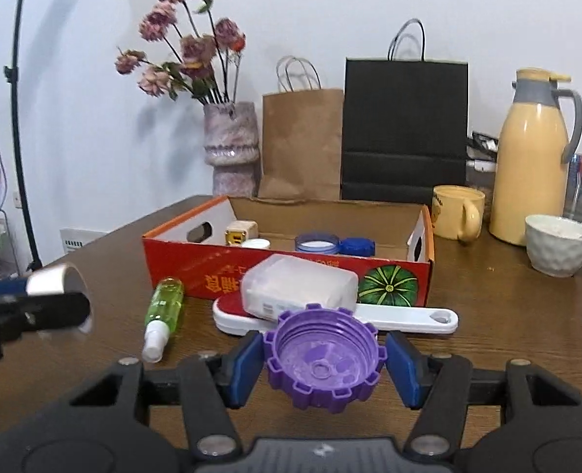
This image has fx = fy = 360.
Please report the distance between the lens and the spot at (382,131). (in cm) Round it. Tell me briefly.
The spot at (382,131) appears at a camera distance of 70 cm.
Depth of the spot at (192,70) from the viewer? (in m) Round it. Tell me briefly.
The camera sees the spot at (192,70) at a depth of 0.70 m.
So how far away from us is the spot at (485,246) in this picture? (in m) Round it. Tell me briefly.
The camera is separated from the spot at (485,246) by 0.55 m.
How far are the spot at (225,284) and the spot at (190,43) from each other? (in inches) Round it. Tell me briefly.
The spot at (190,43) lies at a distance from the spot at (225,284) of about 21 in.
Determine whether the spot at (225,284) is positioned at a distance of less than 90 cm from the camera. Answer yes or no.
Yes.
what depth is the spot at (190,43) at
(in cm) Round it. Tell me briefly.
The spot at (190,43) appears at a camera distance of 66 cm.
